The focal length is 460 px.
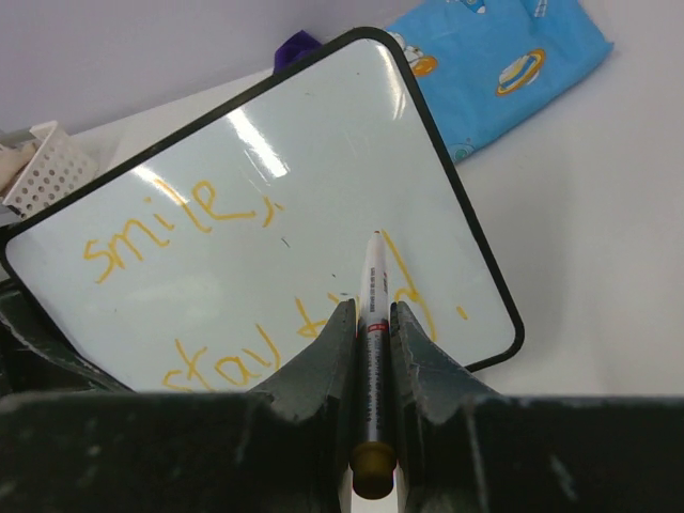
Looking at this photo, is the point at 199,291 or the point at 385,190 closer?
the point at 385,190

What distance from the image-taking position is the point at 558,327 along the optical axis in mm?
321

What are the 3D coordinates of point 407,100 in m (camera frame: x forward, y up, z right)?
(0.224, 0.076, 0.033)

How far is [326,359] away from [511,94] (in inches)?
15.59

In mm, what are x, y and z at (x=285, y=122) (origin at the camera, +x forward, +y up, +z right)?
(242, 69, -28)

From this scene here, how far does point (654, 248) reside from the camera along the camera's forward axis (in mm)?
313

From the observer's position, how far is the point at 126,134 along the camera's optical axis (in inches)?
29.86

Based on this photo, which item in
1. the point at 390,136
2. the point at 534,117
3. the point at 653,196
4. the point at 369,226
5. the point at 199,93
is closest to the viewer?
the point at 390,136

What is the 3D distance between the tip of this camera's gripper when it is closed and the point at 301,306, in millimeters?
148

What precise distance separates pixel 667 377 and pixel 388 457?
27.4cm

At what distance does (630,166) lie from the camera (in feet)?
1.155

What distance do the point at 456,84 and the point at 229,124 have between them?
27.8 centimetres

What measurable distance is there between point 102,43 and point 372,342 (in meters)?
0.745

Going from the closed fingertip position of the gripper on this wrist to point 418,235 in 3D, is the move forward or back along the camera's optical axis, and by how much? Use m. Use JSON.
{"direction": "forward", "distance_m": 0.106}

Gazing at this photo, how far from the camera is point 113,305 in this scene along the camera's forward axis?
326 mm

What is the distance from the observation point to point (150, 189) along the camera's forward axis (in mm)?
279

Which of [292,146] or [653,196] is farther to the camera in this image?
[653,196]

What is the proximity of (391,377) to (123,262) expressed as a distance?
0.257m

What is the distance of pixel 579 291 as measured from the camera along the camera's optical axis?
325 millimetres

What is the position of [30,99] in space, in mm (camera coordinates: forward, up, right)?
(799, 258, -510)

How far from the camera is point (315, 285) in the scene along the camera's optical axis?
28.2cm

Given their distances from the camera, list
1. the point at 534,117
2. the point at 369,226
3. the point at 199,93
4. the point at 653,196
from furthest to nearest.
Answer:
the point at 199,93
the point at 534,117
the point at 653,196
the point at 369,226

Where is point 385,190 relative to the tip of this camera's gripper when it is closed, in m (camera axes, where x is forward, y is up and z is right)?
(0.098, 0.053, 0.013)

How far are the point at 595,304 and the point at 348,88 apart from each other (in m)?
0.230

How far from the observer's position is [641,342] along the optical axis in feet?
0.949

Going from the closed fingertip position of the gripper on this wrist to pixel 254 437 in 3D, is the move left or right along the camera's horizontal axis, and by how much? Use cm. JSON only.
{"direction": "left", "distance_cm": 1.7}

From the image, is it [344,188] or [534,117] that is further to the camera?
[534,117]
